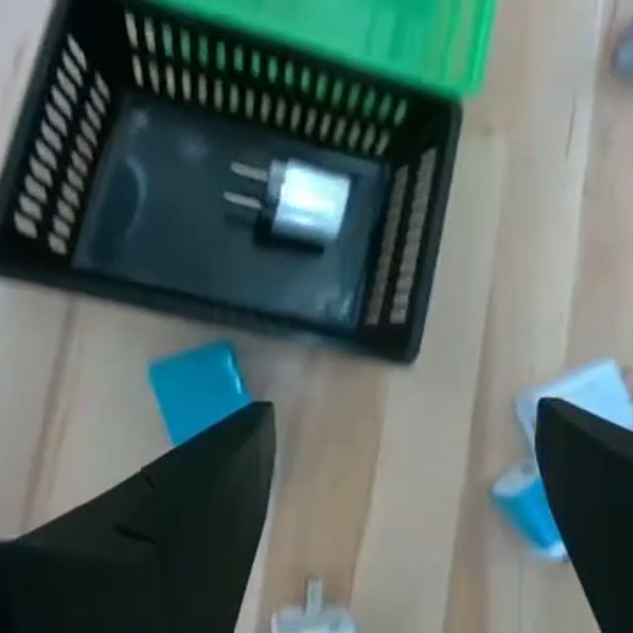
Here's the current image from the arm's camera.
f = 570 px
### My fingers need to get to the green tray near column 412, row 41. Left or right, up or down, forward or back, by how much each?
Right: 0.017 metres; up: 0.091 metres; forward: 0.218 metres

